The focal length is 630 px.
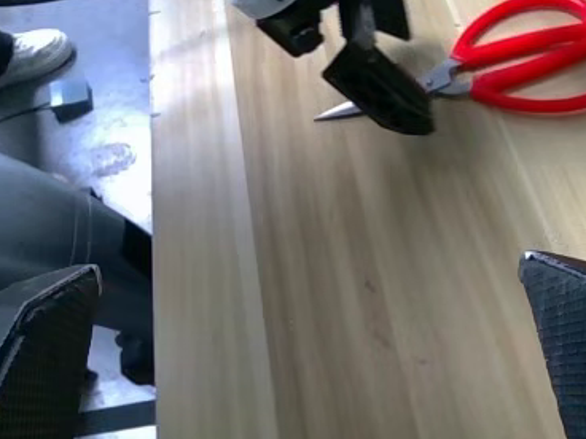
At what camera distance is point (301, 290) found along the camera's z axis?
0.298 metres

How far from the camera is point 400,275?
11.44 inches

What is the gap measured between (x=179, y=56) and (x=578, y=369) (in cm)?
35.8

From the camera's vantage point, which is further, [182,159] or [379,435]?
[182,159]

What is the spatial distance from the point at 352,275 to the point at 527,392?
0.089m

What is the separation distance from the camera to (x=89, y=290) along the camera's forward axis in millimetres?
96

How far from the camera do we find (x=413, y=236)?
300mm

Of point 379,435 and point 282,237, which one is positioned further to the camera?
point 282,237

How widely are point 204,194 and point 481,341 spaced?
0.521 ft

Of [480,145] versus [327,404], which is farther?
[480,145]

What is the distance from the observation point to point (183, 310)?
30.5 cm

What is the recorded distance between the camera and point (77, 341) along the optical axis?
88mm

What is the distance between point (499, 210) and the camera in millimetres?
299

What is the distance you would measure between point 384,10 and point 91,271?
0.256 metres

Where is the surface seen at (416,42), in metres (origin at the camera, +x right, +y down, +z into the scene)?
(0.070, -0.101, 0.368)

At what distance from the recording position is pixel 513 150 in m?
0.316

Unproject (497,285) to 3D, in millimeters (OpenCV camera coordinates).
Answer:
(89, 29, 278)

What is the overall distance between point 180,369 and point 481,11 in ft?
0.859

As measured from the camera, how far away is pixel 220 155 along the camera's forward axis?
13.86 inches

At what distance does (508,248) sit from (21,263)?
284 millimetres

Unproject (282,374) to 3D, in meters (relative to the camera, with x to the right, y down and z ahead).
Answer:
(-0.005, 0.069, 0.277)
